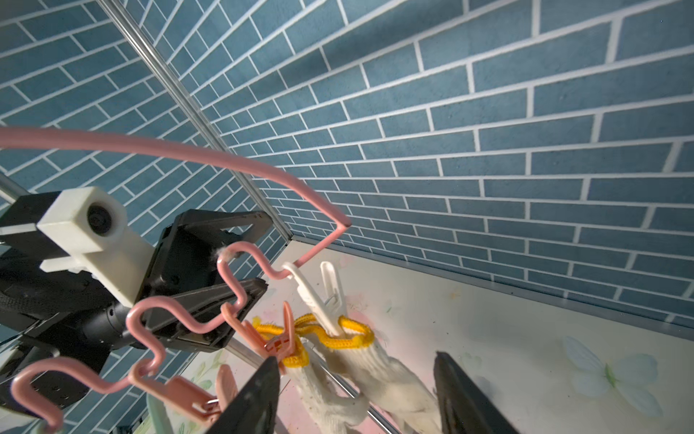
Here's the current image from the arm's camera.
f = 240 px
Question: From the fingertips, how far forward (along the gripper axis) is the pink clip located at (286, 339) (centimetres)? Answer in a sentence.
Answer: Ignoring sideways offset, the pink clip located at (286, 339) is ahead of the fingertips along the tool axis by 6.1 cm.

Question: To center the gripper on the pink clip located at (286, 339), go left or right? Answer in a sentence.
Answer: From the hand's current position, the pink clip located at (286, 339) is to the left.

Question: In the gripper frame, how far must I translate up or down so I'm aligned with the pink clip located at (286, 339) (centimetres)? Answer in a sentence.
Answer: The up/down move of the end effector in its own frame that lines it up with the pink clip located at (286, 339) is 6.1 cm down.

